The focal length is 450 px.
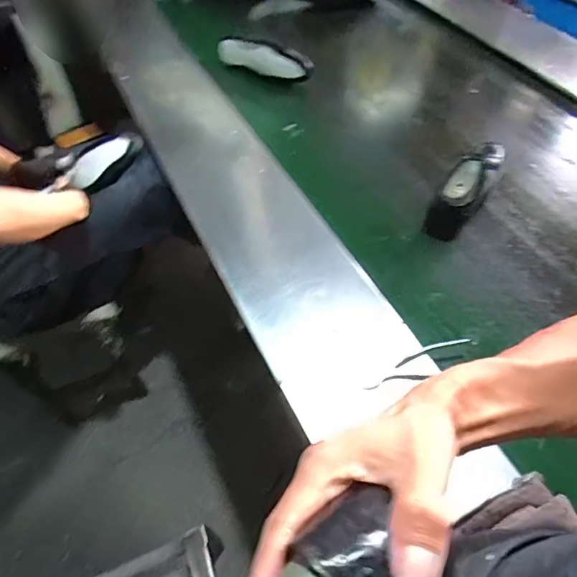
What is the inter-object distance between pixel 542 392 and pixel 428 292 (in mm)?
474

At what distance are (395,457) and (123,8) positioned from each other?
5.407 ft

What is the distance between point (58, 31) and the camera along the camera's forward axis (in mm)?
1818

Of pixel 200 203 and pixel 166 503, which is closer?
pixel 200 203

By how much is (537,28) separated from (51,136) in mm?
1979

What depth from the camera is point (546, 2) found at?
6.948ft

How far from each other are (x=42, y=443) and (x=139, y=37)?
137.7 centimetres

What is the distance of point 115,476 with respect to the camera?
1.345m

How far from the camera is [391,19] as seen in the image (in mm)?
1450

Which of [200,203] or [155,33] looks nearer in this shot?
[200,203]

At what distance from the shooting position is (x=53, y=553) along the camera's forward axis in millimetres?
1224

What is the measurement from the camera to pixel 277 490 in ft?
4.445

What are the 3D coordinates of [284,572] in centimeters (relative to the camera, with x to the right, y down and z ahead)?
(-0.2, 13.6, 21.5)

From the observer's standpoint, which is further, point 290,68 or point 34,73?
point 34,73

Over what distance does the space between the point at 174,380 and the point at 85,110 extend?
142.1 centimetres

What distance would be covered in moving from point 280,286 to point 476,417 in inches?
20.39

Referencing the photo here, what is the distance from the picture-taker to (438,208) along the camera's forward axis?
86.9 centimetres

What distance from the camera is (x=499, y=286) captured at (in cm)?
79.7

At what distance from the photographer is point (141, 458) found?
1.370 m

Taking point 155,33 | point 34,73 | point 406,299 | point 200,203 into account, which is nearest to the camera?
point 406,299

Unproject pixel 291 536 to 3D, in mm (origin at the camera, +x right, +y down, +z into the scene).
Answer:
(2, 128, 233)

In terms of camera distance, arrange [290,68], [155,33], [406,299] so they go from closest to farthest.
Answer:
[406,299] → [290,68] → [155,33]

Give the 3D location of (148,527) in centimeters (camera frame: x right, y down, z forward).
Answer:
(-40.7, 69.2, 130.4)
